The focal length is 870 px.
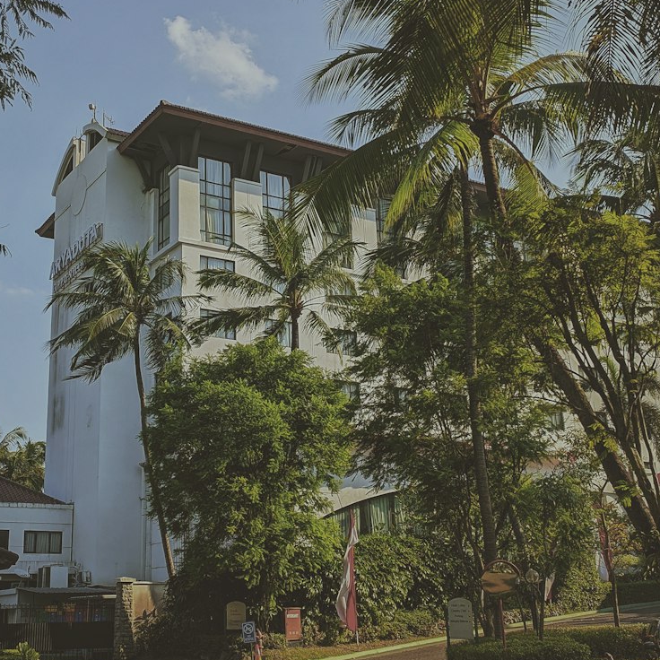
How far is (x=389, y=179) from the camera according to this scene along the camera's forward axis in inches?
560

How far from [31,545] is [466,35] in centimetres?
3726

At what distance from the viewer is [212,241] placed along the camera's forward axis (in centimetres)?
4043

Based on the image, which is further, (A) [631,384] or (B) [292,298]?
(B) [292,298]

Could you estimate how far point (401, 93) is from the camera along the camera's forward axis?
909cm

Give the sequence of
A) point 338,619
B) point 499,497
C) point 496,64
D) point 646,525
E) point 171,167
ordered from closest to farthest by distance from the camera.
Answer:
1. point 646,525
2. point 496,64
3. point 499,497
4. point 338,619
5. point 171,167

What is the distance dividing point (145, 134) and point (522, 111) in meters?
27.9

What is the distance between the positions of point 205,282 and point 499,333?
19144mm

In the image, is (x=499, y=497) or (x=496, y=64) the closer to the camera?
(x=496, y=64)

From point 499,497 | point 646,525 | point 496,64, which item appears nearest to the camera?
point 646,525

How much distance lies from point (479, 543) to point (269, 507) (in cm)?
607

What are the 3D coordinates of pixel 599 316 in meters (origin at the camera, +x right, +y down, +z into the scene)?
(3.54, -0.19, 11.59)

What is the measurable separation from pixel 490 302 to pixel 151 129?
102 feet

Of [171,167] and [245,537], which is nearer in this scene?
[245,537]

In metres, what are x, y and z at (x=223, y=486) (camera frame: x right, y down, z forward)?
(-3.07, 4.51, 25.15)

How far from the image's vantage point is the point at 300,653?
26.6m

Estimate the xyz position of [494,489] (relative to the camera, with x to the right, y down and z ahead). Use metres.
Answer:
(4.23, 4.09, 22.74)

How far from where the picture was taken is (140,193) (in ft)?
144

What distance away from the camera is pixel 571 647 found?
52.0 feet

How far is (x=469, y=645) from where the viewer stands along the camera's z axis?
16965 millimetres

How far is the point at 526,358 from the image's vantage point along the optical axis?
12.9 m

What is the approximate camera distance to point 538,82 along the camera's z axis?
53.0 ft

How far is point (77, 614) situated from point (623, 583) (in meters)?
22.6
